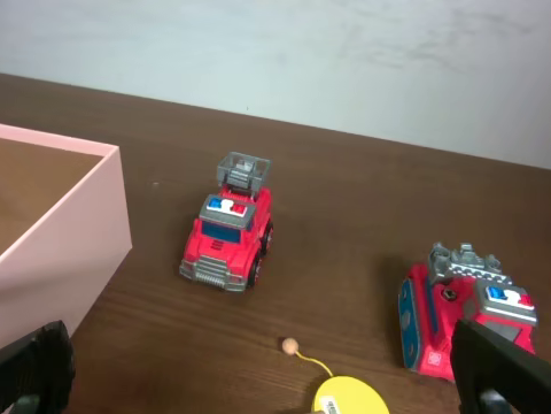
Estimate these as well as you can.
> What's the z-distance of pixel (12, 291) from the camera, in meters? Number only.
0.18
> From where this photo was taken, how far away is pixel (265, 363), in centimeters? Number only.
26
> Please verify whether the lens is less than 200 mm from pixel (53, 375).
Yep.
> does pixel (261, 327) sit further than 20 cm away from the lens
Yep.
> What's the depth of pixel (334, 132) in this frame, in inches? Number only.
24
